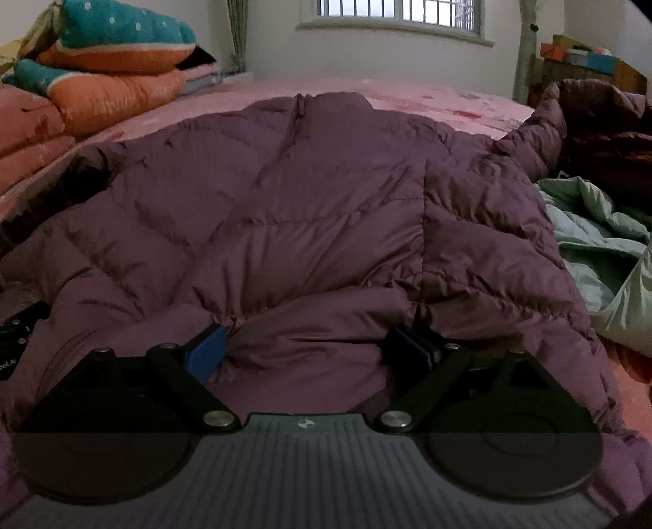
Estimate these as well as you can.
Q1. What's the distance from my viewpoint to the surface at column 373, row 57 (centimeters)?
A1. 190.1 centimeters.

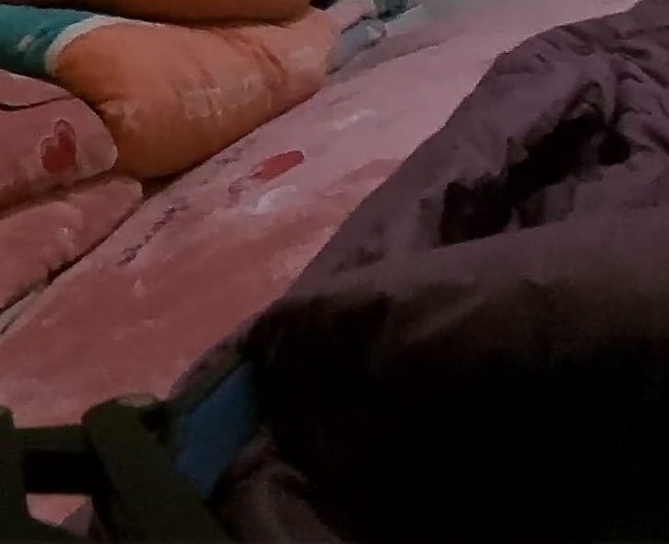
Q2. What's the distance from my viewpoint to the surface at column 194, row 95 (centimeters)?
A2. 81.5 centimeters.

